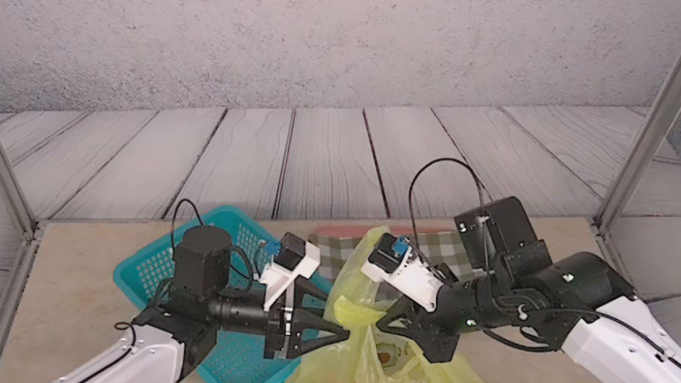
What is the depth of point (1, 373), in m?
1.025
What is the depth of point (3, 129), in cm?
110.4
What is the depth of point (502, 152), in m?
1.157
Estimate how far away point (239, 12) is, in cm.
95.0
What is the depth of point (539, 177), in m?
1.193
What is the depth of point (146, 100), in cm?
106.7
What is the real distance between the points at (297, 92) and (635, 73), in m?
0.565
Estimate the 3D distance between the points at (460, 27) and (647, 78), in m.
0.343
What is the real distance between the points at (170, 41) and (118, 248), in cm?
41.6
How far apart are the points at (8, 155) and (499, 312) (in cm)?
93.7
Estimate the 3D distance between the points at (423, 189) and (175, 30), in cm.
55.7
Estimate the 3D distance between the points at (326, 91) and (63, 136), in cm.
48.4
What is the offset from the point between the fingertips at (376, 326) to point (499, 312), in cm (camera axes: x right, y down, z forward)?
10.2, -2.8, -14.1
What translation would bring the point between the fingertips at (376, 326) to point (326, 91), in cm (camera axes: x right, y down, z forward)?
-4.1, -37.6, 30.0
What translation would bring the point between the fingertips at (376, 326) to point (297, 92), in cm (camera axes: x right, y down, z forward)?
-9.0, -37.4, 30.0
